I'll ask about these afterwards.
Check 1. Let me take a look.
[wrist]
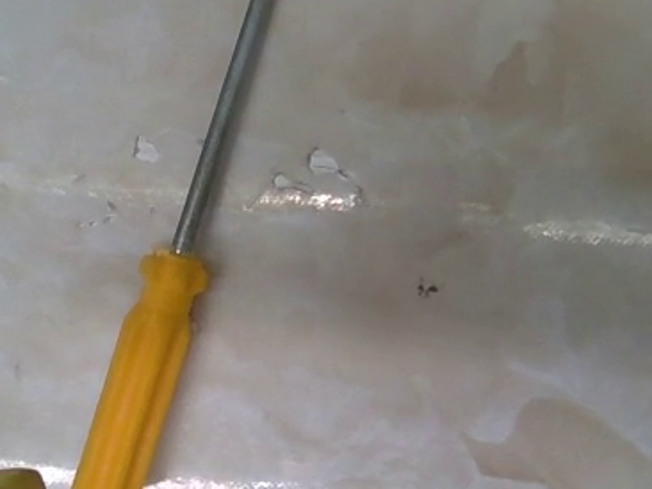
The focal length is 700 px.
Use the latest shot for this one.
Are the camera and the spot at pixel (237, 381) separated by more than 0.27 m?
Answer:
no
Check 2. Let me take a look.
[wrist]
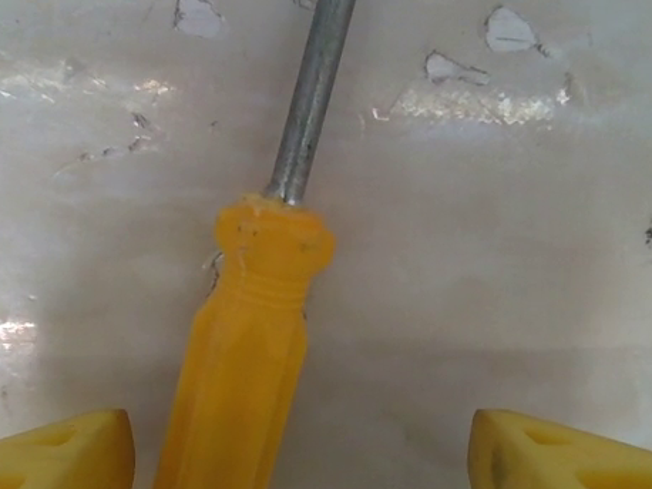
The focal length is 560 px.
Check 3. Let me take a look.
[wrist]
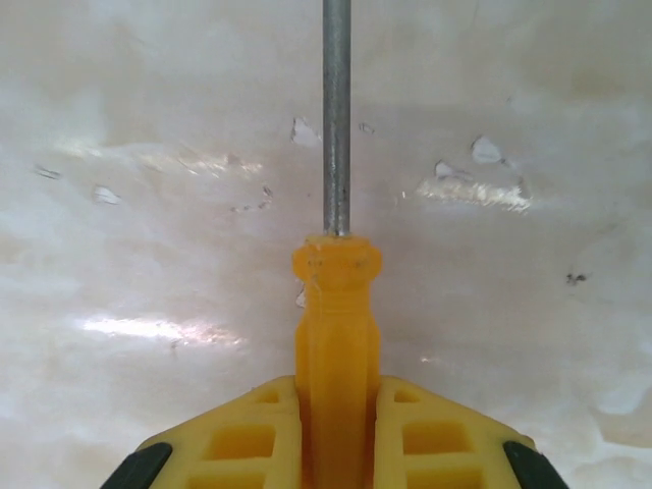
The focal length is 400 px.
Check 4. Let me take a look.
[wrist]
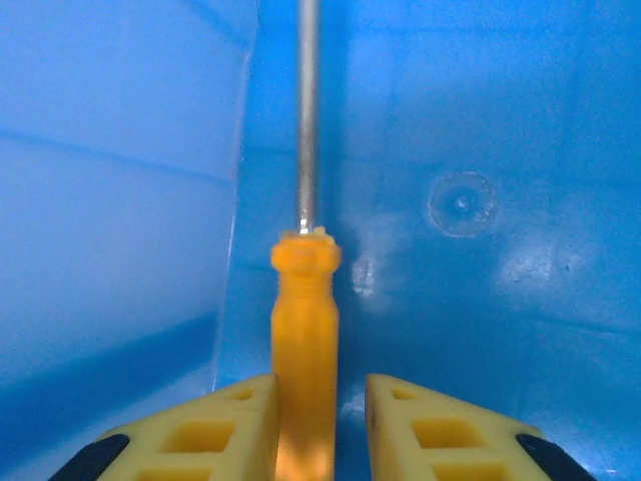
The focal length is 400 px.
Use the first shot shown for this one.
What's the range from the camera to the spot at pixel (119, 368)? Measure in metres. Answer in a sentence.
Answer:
Looking through the camera, the spot at pixel (119, 368) is about 0.178 m away.
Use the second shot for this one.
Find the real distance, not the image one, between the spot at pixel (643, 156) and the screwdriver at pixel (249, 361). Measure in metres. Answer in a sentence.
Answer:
The real-world distance between the spot at pixel (643, 156) and the screwdriver at pixel (249, 361) is approximately 0.071 m.
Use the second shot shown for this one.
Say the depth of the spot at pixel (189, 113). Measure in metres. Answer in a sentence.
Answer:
Seen from the camera, the spot at pixel (189, 113) lies at a depth of 0.084 m.
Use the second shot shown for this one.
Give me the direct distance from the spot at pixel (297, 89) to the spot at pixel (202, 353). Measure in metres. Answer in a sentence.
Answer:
In the real scene, the spot at pixel (297, 89) and the spot at pixel (202, 353) are separated by 0.041 m, point to point.
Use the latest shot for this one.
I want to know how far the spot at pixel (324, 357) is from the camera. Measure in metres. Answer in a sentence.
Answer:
In camera coordinates, the spot at pixel (324, 357) has a depth of 0.088 m.
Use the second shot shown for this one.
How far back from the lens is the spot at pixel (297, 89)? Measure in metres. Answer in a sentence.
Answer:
The camera sees the spot at pixel (297, 89) at a depth of 0.083 m.
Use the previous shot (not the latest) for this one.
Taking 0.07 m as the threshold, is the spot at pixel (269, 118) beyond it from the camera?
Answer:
yes
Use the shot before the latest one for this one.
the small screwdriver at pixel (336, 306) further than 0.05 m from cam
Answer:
yes
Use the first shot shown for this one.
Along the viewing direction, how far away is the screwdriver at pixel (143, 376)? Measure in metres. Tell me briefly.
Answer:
The screwdriver at pixel (143, 376) sits 0.177 m from the camera.
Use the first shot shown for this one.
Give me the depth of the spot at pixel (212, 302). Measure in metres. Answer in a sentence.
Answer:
The spot at pixel (212, 302) lies at roughly 0.191 m from the camera.
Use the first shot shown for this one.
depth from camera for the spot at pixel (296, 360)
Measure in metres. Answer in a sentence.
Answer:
Seen from the camera, the spot at pixel (296, 360) lies at a depth of 0.189 m.
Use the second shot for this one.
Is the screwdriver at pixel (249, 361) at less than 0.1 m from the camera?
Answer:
yes
